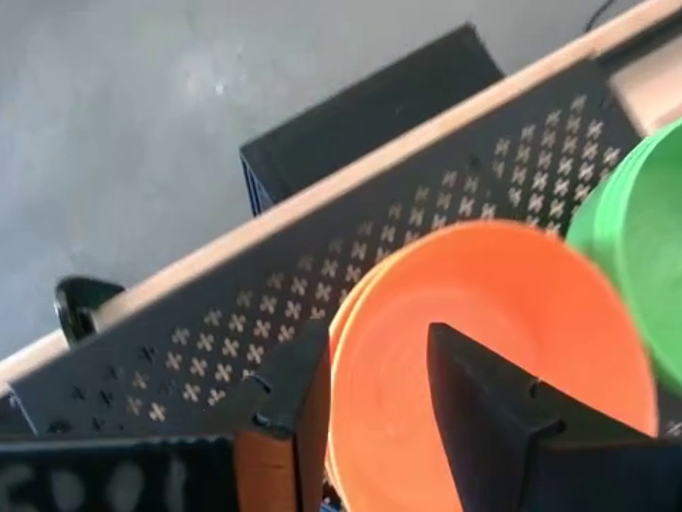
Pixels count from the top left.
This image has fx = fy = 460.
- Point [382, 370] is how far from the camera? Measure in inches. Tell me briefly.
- From where the picture was taken, point [382, 370] is about 6.4 in away.
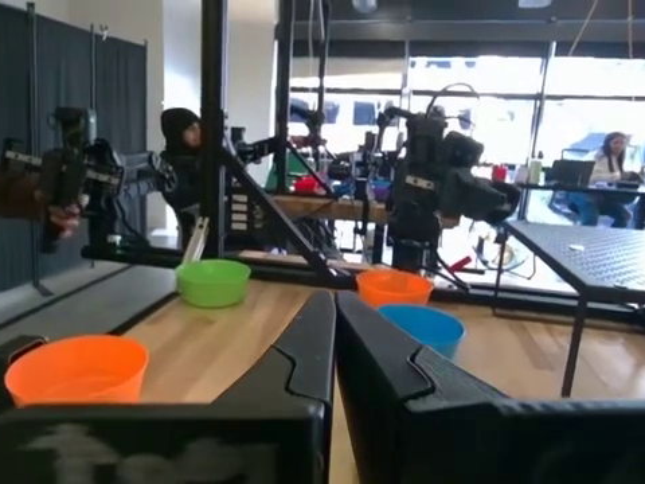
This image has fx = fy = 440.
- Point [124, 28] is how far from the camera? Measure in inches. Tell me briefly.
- From where the picture was taken, point [124, 28] is about 125.3 in away.
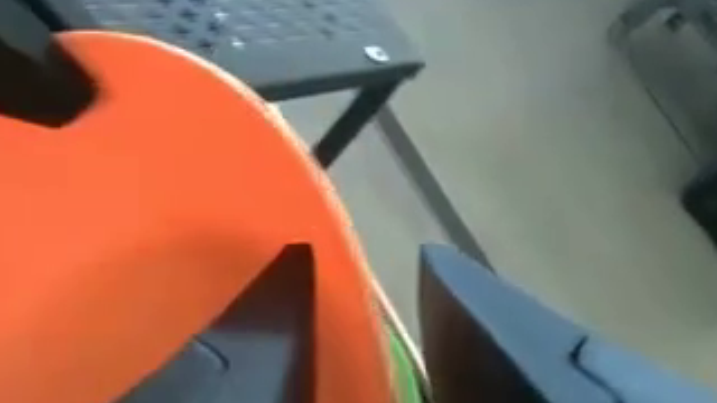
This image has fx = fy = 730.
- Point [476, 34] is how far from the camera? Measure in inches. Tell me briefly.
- From where the picture was taken, point [476, 34] is about 95.5 in away.
